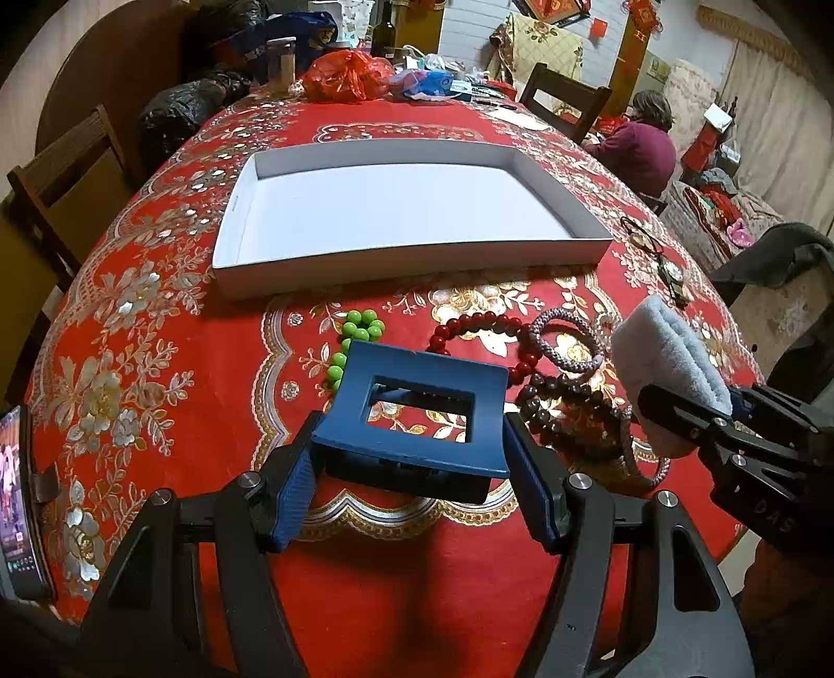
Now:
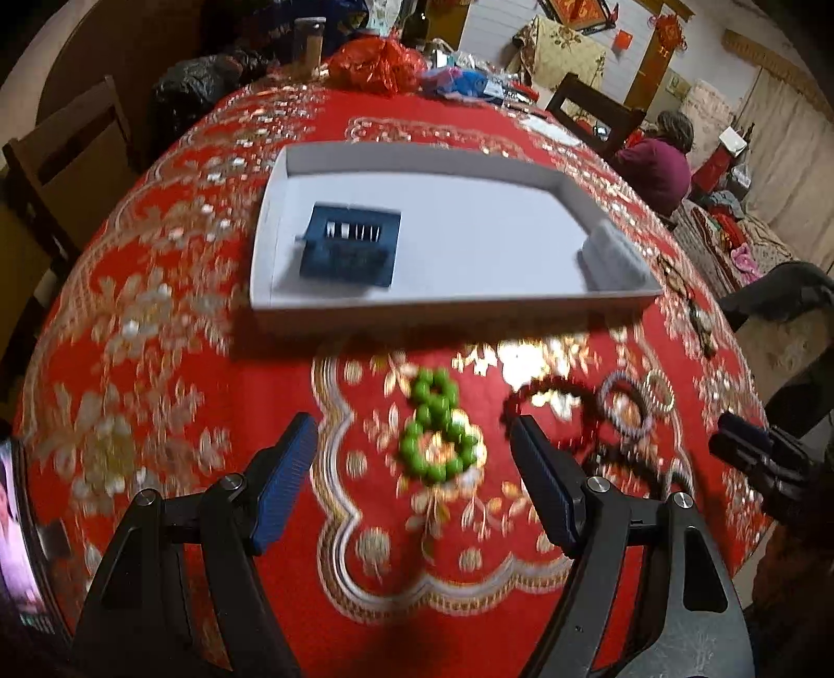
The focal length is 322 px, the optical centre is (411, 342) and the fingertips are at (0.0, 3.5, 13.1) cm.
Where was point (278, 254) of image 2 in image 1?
[244, 238]
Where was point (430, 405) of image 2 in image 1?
[354, 337]
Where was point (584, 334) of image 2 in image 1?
[523, 282]
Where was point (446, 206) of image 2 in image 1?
[396, 187]
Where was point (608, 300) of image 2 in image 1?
[544, 246]
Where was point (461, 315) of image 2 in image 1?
[397, 271]
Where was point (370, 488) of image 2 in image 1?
[299, 410]
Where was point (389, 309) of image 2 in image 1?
[328, 259]
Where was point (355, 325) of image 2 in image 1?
[301, 282]
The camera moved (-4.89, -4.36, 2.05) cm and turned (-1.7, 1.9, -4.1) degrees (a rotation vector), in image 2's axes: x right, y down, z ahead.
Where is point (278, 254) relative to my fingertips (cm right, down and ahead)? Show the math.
Same point in image 1: (244, 238)
Lens distortion: too large to triangulate
Estimated depth ≈ 21.6 cm
Right of the camera ≈ -9.8 cm
Down from the camera ≈ -6.4 cm
Offset = (right, down, depth) - fingertips = (-9.8, -6.4, 21.6) - (0.0, 3.5, 13.1) = (-9.8, -9.9, 8.5) cm
Is that point where the fingertips would close? no
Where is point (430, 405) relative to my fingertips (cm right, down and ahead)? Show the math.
Same point in image 1: (354, 337)
Lens distortion: small
Corrected for the turn = (354, 337) rotated by (1.7, -1.9, 4.1) degrees = (344, 323)
Disparity in x = 344 - 430 = -86 px
Pixels from centre = 344 - 411 = -67 px
Depth = (focal length × move right - pixels from centre × move ahead) / disparity = (322 × (-4.89) - (-67) × 2.05) / (-86) = (-1574.58 - (-137.35)) / (-86) = -1437.23 / (-86) = 16.7 cm
Right of the camera = (x - centre x) × depth / focal length = (430 - 411) × 16.7 / 322 = 1.0 cm
Down from the camera = (y - centre y) × depth / focal length = (405 - 342) × 16.7 / 322 = 3.3 cm
Offset = (right, down, depth) - fingertips = (1.0, 3.3, 16.7) - (0.0, 3.5, 13.1) = (1.0, -0.2, 3.6) cm
Is that point where the fingertips would close? no
